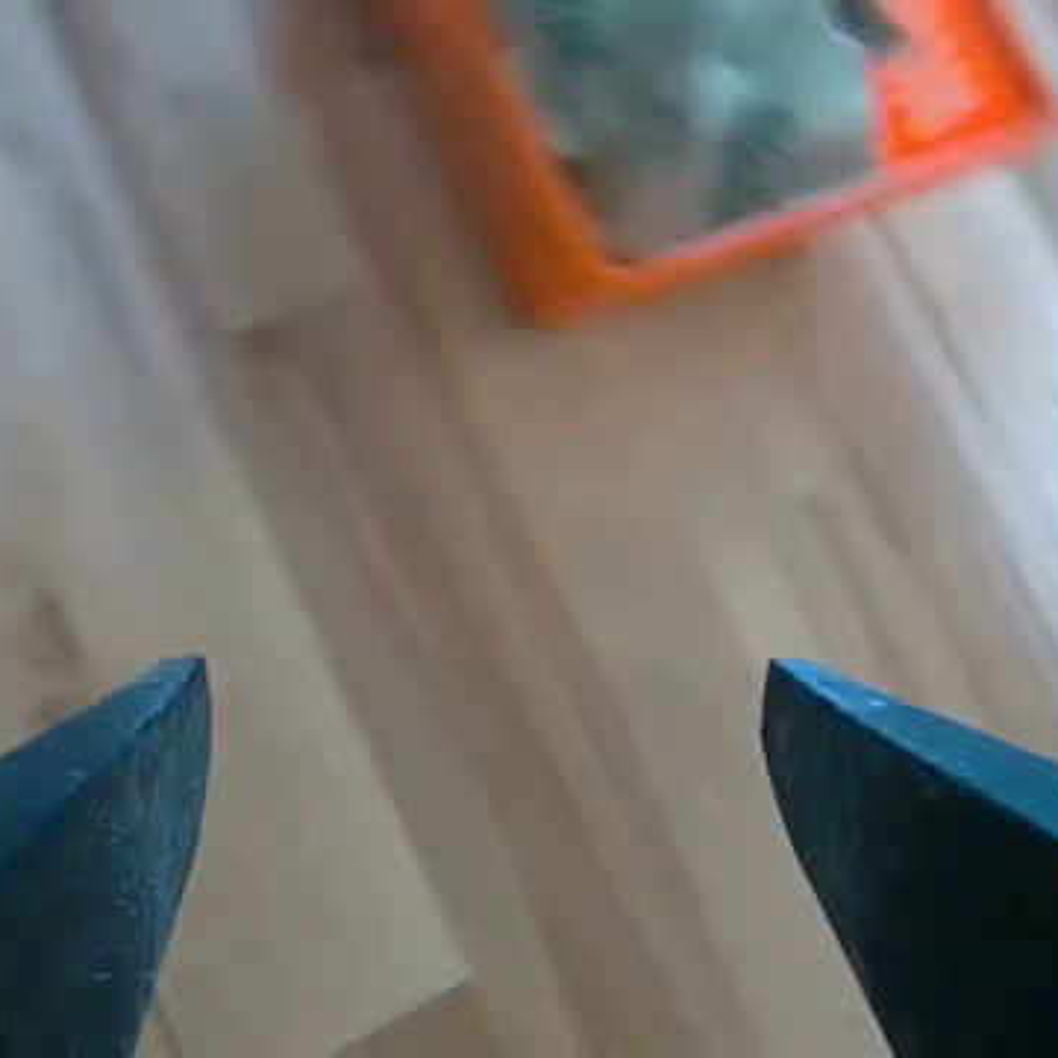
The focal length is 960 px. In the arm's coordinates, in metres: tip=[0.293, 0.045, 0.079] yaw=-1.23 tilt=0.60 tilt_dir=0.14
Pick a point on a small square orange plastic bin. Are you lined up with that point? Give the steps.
Small square orange plastic bin: pixel (965, 98)
Where the gripper would land if lowered straight down: (396, 720)
Offset right in the image ≈ 0.111 m
Offset up in the image ≈ 0.123 m
Image right, in the arm's axes = (cos(yaw), sin(yaw)) = (cos(-1.23), sin(-1.23)) = (0.334, -0.942)
Image up, in the arm's axes = (-sin(yaw), cos(yaw)) = (0.942, 0.334)
Move = offset right × image right + offset up × image up = 0.111 × (0.334, -0.942) + 0.123 × (0.942, 0.334) = (0.153, -0.063) m
New position = tip + move = (0.293, 0.045) + (0.153, -0.063) = (0.446, -0.018) m
Distance to move = √(0.153² + (-0.063)²) = 0.165 m
Lined up (within 0.02 m)? 0.165 ≥ 0.02, so no
